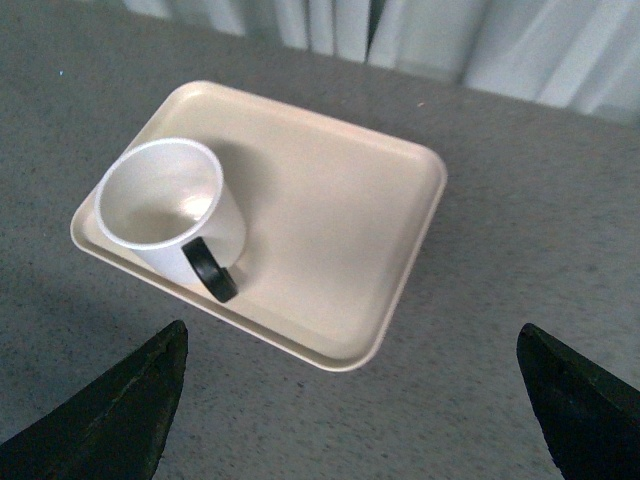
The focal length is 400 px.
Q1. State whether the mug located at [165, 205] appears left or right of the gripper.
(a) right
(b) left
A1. b

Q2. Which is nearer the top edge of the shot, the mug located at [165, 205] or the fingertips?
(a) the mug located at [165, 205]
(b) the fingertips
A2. a

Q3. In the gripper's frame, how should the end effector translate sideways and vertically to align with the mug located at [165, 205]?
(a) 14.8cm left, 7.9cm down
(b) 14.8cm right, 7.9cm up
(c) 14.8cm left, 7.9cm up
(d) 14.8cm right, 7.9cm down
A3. a

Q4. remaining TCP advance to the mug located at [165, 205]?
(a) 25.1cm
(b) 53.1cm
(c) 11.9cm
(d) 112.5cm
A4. a

